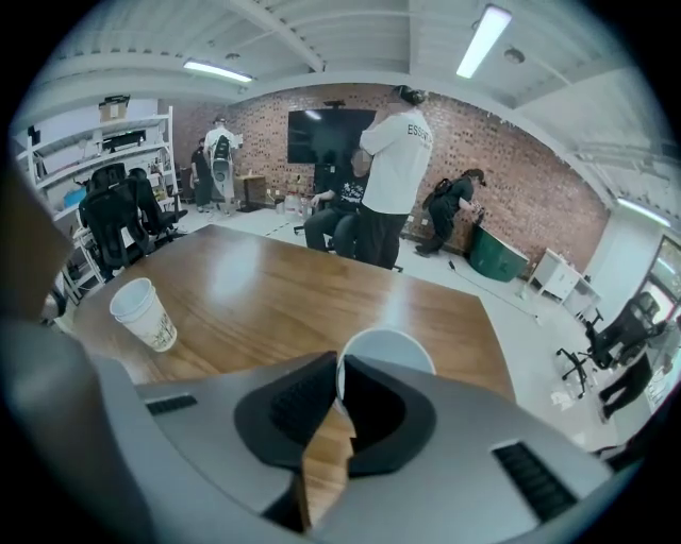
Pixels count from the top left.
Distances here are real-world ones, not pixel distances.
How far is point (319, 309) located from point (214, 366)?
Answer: 19.0 cm
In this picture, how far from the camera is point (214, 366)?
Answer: 16.9 cm
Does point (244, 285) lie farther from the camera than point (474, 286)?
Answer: nope
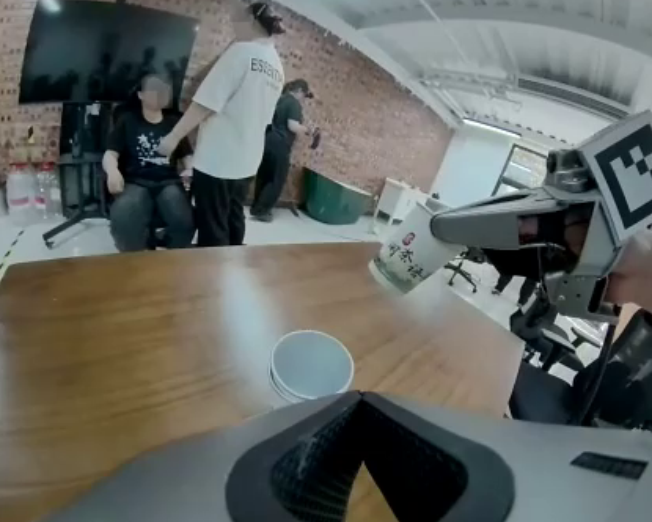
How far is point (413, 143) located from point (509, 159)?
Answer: 211.0 cm
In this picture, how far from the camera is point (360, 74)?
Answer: 295.7 cm
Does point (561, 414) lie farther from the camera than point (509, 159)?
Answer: nope
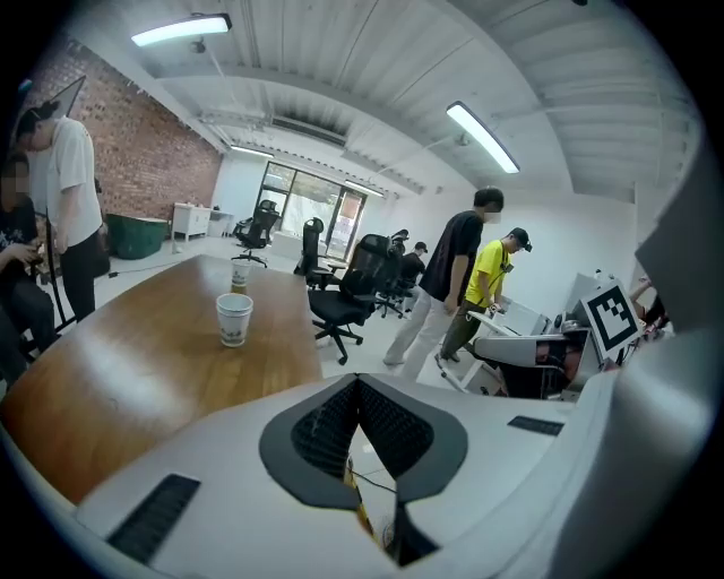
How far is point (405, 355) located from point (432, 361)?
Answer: 39.6 cm
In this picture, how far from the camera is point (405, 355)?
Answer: 183.3 cm
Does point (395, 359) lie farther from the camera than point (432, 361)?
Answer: nope
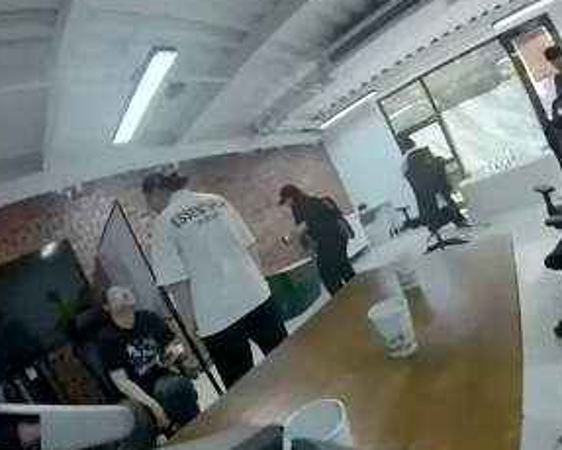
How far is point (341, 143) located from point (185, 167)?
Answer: 322.9 cm
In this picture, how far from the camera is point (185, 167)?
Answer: 392.2 cm
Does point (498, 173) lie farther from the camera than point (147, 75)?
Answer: yep
